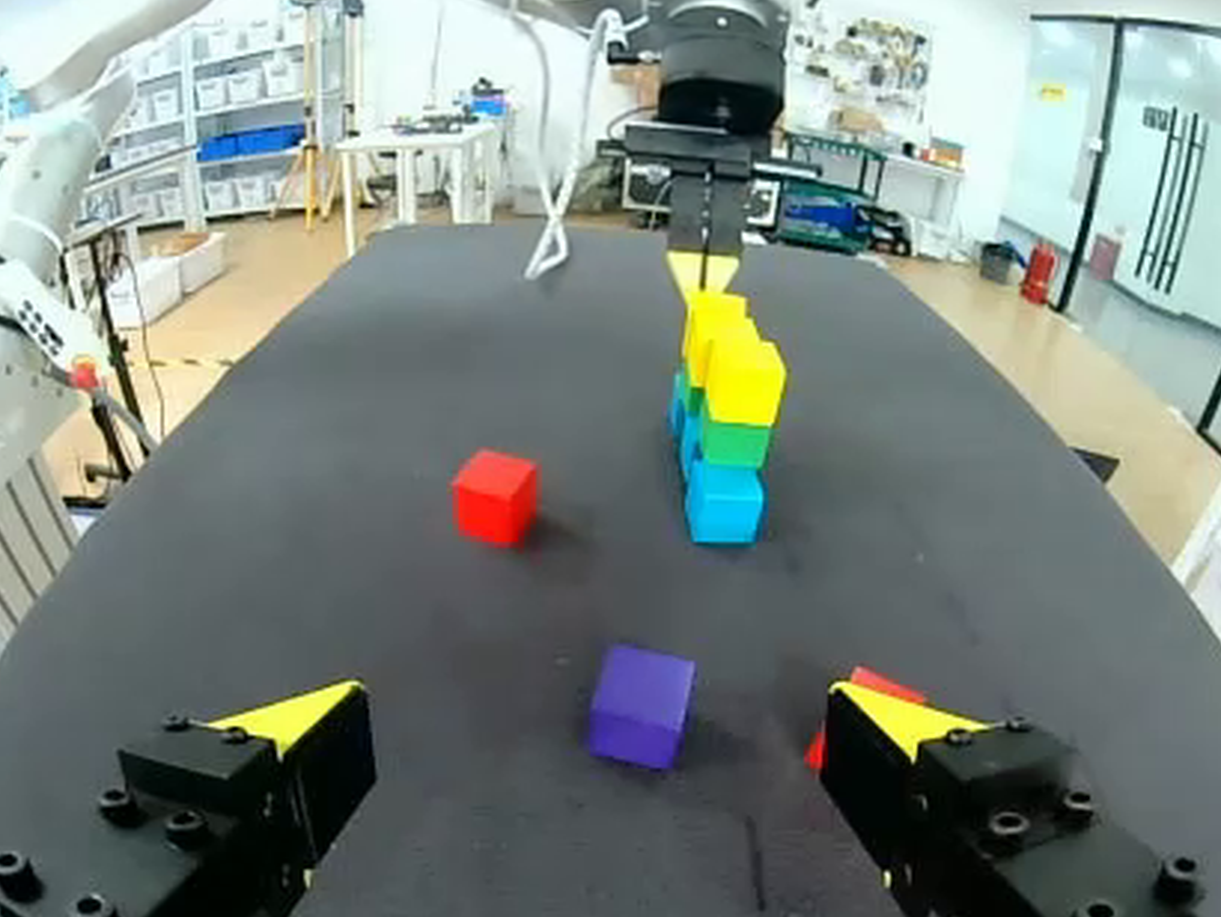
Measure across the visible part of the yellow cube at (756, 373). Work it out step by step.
Actual size ≈ 3.4 cm
Edge pixels: (710, 373), (784, 373)
Size in the image = 784 − 710 = 74 px
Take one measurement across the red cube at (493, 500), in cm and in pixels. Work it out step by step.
Actual size ≈ 4.0 cm
Edge pixels: (489, 540), (498, 454)
Size in the image = √((498 − 489)² + (540 − 454)²) = 86 px
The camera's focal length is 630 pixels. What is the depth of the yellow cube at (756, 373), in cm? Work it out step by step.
Distance = focal length × actual size / size in the image = 630 × 3.4 / 74 = 28.9 cm
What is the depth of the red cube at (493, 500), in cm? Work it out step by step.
Distance = focal length × actual size / size in the image = 630 × 4.0 / 86 = 29.3 cm
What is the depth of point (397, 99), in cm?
384.2
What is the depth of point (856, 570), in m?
0.290
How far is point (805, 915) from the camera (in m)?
0.156
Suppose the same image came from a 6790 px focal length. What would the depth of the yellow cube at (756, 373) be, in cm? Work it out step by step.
Distance = focal length × actual size / size in the image = 6790 × 3.4 / 74 = 312.0 cm
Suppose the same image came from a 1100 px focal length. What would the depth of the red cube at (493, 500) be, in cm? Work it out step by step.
Distance = focal length × actual size / size in the image = 1100 × 4.0 / 86 = 51.2 cm
